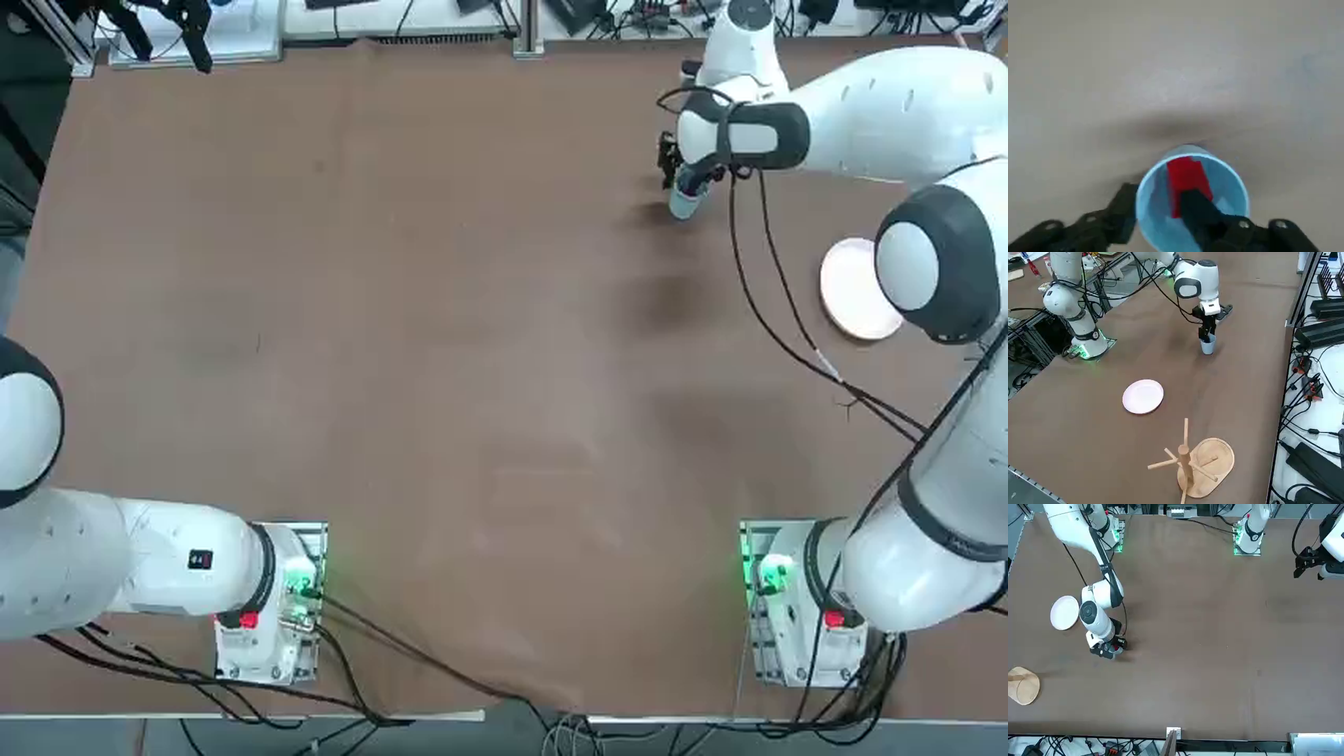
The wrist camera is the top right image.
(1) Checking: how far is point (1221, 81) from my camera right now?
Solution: 0.207m.
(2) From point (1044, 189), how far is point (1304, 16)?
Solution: 0.326m.
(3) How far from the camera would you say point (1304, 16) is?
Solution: 0.200m.
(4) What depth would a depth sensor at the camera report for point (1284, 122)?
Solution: 0.211m.
